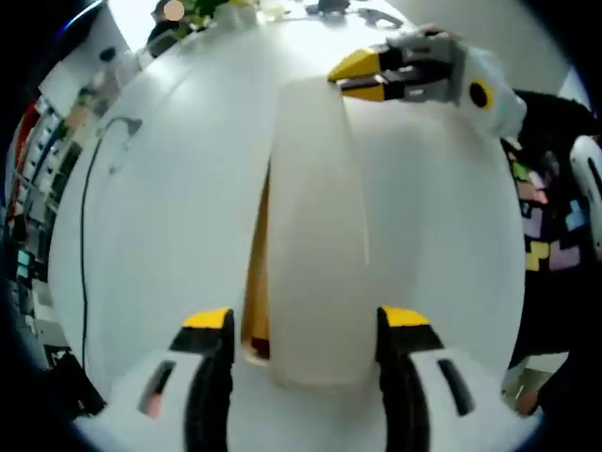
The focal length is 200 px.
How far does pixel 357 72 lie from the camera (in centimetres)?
12.3

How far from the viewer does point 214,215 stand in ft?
0.504

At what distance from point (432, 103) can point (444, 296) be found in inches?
9.01

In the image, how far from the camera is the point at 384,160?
15.6 cm

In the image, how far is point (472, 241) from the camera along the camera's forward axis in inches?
4.95

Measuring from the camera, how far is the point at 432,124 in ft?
0.554

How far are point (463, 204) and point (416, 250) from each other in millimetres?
71

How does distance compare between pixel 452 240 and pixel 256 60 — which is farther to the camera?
pixel 256 60

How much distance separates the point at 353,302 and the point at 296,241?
0.137 ft

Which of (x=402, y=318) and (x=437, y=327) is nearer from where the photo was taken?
(x=402, y=318)

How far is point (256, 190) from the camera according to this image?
15.7cm

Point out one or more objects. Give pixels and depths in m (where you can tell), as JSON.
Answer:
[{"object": "white table", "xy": [168, 217], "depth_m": 0.159}, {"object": "black cable", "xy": [83, 217]}, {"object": "long cream cutlery case lid", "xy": [316, 217], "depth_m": 0.101}]

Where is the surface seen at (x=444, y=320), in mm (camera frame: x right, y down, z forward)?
(105, 74, 110)

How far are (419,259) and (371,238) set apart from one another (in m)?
0.042

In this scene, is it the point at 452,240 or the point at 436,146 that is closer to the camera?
the point at 452,240

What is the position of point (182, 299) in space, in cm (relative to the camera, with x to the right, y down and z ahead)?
(-10.5, 6.4, 13.2)

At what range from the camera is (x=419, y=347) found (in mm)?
61

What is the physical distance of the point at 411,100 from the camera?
0.485 ft
